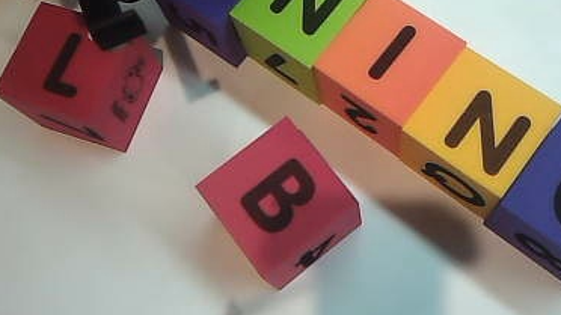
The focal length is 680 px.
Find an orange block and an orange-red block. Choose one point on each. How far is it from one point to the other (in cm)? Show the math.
Orange block: at (385, 62), depth ≈ 30.9 cm
Orange-red block: at (83, 89), depth ≈ 31.8 cm
Offset in the image plane ≈ 13.9 cm
Depth offset = 31.8 - 30.9 = 0.9 cm
Total distance = √(offset in the image plane² + depth offset²) = √(13.9² + 0.9²) = 13.9 cm
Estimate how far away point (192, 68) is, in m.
0.372
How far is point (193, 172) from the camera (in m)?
0.351
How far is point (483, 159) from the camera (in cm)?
29.0
